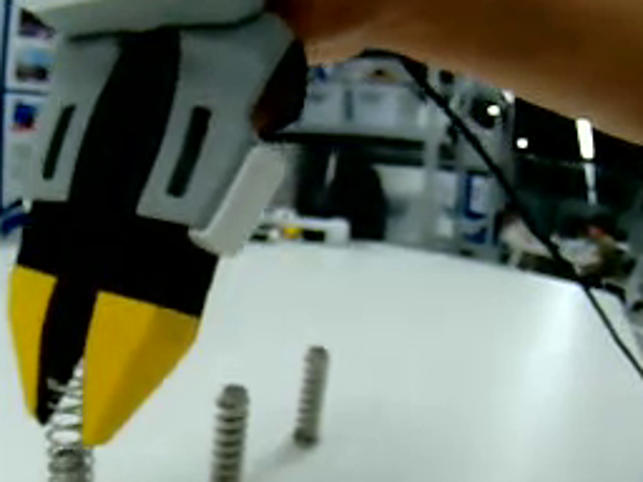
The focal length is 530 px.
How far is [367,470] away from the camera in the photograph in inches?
10.77

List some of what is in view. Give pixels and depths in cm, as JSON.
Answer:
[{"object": "spring", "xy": [69, 463], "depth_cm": 13.3}]

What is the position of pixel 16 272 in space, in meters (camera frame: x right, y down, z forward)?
(-0.091, 0.007, 0.142)

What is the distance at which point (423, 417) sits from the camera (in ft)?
1.180

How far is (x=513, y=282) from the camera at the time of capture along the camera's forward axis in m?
1.312

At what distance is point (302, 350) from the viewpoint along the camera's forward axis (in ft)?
1.576

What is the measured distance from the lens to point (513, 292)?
1099mm

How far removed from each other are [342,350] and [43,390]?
0.386m

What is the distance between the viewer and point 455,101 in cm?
274.2

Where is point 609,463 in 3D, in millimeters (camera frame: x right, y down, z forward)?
(217, 138, 322)

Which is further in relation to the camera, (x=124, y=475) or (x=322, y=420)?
(x=322, y=420)

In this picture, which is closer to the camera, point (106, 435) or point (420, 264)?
point (106, 435)

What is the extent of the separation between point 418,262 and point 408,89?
5.175 feet

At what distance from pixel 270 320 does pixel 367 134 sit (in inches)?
87.43

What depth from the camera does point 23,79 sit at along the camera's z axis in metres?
2.000

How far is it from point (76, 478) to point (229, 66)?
0.127 m

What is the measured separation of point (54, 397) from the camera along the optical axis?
0.138 metres

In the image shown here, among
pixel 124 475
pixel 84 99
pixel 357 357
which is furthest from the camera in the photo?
pixel 357 357
